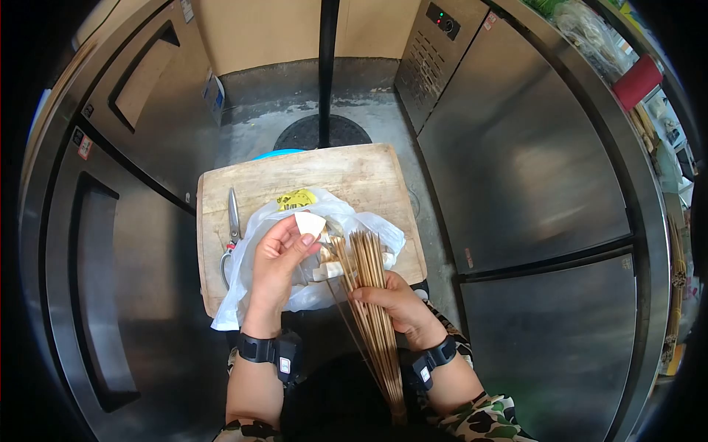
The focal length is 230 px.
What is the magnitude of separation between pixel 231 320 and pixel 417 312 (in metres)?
0.234

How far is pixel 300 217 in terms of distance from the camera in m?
0.283

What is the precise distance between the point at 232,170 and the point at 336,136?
548mm

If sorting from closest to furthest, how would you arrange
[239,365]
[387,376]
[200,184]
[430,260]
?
[239,365] → [387,376] → [200,184] → [430,260]

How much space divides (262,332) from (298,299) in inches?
4.99

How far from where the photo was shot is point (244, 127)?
0.885 metres

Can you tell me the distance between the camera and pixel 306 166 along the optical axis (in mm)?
482

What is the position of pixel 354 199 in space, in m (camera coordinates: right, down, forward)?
(-0.019, -0.058, 0.484)

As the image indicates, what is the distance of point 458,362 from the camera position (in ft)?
0.888

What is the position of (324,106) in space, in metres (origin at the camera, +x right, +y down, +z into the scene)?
(-0.117, -0.362, 0.611)

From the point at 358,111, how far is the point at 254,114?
507 millimetres

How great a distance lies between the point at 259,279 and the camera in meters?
0.254

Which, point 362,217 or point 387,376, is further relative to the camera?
point 362,217

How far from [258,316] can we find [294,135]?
80.8 centimetres

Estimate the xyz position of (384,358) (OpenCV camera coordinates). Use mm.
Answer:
(32, 199, 299)

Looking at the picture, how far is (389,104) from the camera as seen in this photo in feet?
3.445

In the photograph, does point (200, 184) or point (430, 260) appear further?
point (430, 260)

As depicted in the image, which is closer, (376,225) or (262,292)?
(262,292)

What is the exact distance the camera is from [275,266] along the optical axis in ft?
0.838

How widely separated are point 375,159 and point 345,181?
0.301 feet

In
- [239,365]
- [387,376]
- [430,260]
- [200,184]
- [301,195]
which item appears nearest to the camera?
[239,365]

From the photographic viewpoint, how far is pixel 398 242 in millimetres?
420

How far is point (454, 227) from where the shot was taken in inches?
28.75
